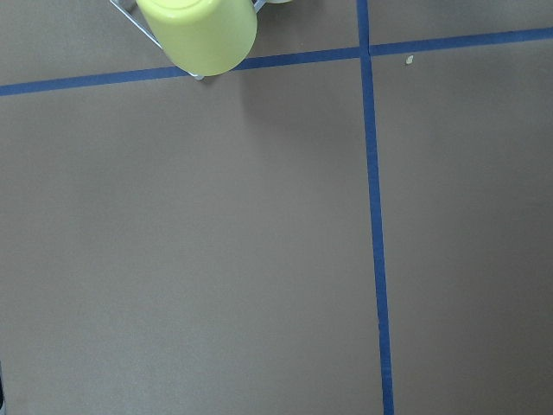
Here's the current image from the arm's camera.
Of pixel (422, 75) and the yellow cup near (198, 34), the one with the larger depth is pixel (422, 75).
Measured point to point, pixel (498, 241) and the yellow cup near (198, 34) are 0.314 m apart.
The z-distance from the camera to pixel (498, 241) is 0.371 m.
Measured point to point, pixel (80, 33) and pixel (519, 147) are 0.424 m apart.
